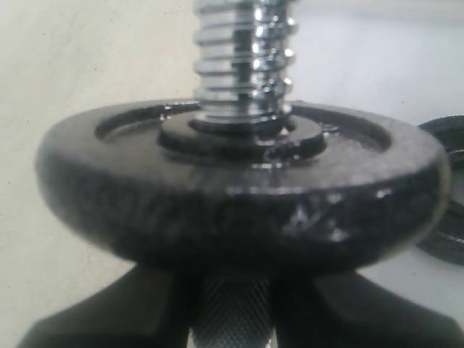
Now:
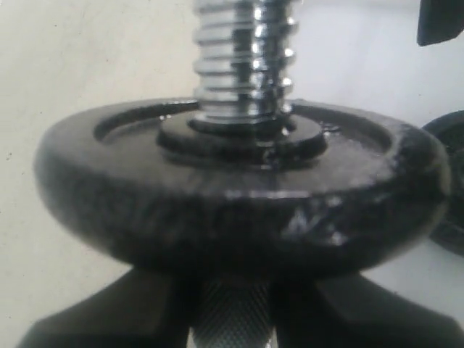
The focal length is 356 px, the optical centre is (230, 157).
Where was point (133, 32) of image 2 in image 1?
[121, 40]
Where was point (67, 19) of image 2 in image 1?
[54, 28]
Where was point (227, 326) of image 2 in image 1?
moved
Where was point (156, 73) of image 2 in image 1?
[145, 82]
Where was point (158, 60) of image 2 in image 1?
[146, 69]
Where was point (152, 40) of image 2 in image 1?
[140, 48]
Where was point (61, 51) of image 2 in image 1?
[48, 59]
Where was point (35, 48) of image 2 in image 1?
[22, 57]
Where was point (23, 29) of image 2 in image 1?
[10, 38]
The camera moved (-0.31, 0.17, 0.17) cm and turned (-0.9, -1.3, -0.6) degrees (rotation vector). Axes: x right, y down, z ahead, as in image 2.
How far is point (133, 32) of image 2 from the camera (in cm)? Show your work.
In image 1: (121, 40)
Lens distortion: small
With the camera's turn undone = (121, 40) rotated by (0.9, 1.3, 0.6) degrees = (130, 33)
Shift in x = 130 - 133 = -3 px, too small to triangulate
Depth ~ 38.0 cm
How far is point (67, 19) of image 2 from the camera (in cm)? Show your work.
In image 1: (54, 28)
Lens distortion: small
With the camera's turn undone = (54, 28) rotated by (0.9, 1.3, 0.6) degrees = (64, 21)
Shift in x = 64 - 67 = -3 px, too small to triangulate
Depth ~ 42.6 cm
